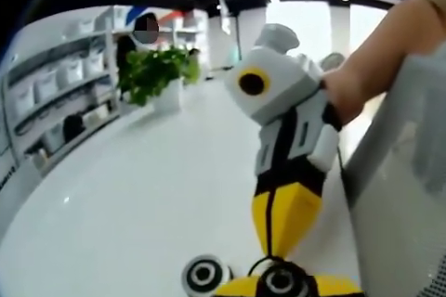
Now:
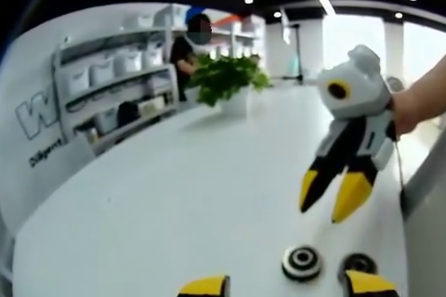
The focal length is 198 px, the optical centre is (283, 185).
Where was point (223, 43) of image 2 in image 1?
[165, 40]
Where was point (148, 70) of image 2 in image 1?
[89, 78]
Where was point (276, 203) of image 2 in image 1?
[189, 204]
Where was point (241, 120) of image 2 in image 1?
[172, 116]
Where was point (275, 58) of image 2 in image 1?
[217, 51]
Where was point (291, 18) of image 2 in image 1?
[232, 8]
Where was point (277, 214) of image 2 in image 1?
[188, 217]
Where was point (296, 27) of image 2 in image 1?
[236, 16]
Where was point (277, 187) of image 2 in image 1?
[192, 184]
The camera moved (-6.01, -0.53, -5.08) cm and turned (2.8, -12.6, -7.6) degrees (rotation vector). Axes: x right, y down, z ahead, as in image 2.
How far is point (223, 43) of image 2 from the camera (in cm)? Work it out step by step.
In image 1: (165, 40)
Lens distortion: too large to triangulate
Estimated depth ≈ 270.3 cm
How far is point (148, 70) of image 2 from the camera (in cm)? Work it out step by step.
In image 1: (89, 78)
Lens distortion: too large to triangulate
Estimated depth ≈ 148.9 cm
